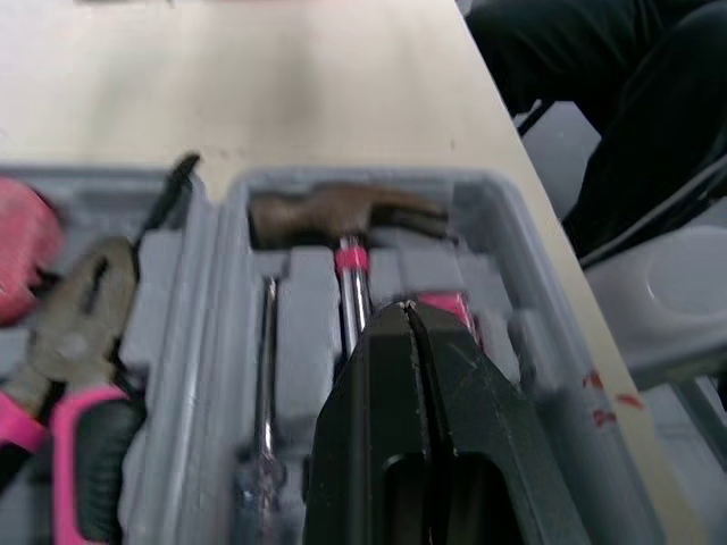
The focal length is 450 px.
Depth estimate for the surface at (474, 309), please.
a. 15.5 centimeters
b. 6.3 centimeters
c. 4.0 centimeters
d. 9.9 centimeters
a

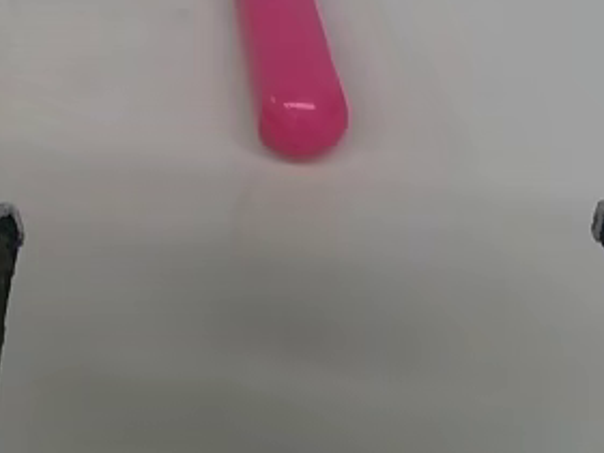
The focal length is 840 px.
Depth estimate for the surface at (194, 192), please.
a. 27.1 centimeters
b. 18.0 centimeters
b

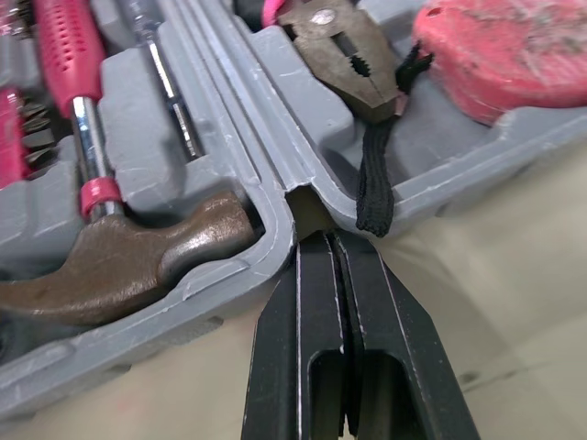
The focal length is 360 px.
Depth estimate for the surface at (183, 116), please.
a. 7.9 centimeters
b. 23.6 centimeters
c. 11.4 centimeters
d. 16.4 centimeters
c

